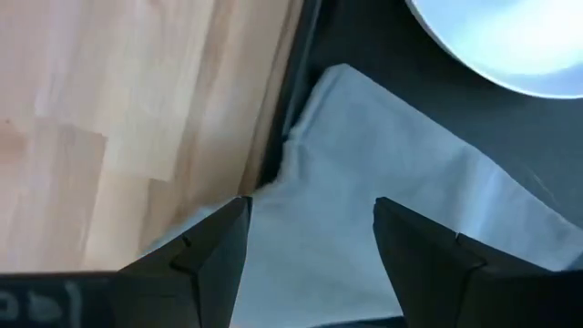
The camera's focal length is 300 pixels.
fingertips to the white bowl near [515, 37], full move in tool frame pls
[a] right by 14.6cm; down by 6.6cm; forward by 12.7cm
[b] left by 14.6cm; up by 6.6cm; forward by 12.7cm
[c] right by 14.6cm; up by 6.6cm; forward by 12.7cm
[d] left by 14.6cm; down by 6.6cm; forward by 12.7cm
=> c
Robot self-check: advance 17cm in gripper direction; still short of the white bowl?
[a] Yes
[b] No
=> b
